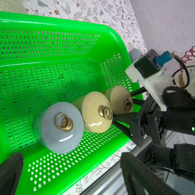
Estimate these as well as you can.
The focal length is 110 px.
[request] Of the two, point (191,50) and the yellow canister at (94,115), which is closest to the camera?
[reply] The yellow canister at (94,115) is nearer.
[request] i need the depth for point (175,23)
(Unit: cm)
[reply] 59.5 centimetres or so.
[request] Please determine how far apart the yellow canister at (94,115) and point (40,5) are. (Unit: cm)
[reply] About 32.4 centimetres.
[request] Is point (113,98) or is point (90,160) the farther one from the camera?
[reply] Looks like point (113,98).
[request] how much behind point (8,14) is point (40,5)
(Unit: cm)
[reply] Around 14.0 centimetres deeper.
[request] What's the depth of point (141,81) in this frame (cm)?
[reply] About 20.7 centimetres.
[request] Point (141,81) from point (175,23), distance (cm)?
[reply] Roughly 56.7 centimetres in a straight line.
